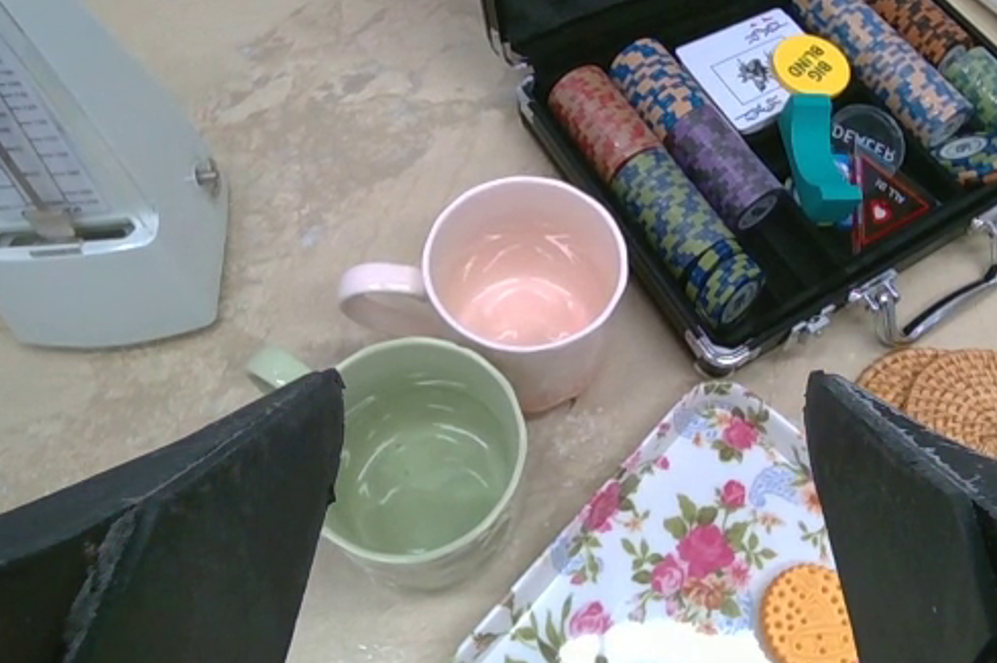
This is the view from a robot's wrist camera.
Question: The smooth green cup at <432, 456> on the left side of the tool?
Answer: yes

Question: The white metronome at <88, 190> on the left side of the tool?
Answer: yes

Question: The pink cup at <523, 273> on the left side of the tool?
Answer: yes

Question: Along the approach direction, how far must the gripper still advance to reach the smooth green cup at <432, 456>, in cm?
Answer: about 9.8 cm

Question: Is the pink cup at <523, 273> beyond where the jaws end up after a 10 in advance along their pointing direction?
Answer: no

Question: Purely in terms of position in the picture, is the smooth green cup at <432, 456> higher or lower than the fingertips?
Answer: lower

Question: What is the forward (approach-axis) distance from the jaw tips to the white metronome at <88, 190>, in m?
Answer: about 0.164 m

